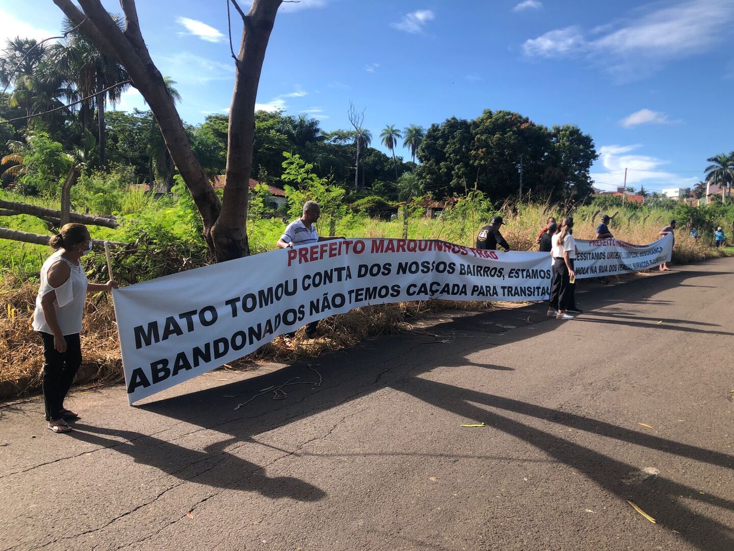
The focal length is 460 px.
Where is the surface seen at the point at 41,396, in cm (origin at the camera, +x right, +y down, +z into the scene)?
(-327, 121, 465)

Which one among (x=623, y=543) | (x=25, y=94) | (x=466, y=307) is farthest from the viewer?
(x=25, y=94)

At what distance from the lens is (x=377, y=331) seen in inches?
289

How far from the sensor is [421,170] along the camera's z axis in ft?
131

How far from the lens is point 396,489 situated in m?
3.10

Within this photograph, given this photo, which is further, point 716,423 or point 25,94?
point 25,94

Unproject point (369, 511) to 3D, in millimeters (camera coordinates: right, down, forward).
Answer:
(17, 1452, 2854)

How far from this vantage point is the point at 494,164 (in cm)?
3503

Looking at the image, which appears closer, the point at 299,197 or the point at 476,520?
the point at 476,520

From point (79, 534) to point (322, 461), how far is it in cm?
154

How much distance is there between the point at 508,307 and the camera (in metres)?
9.96

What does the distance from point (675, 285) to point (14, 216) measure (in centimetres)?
1729

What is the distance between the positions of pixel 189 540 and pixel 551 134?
143 ft

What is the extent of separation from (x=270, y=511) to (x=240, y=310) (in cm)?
282

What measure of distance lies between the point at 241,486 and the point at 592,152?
2264 inches

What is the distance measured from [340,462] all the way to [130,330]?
2.43 metres

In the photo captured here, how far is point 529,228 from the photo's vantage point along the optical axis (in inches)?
530

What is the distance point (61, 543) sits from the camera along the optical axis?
2.54 m

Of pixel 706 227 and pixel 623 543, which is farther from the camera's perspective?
pixel 706 227

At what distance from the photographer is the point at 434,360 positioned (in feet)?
19.7

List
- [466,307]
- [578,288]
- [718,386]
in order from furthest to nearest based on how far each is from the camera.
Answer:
[578,288] → [466,307] → [718,386]

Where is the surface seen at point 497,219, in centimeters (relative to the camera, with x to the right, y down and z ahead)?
(278, -120, 991)

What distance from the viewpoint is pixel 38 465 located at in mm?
3336
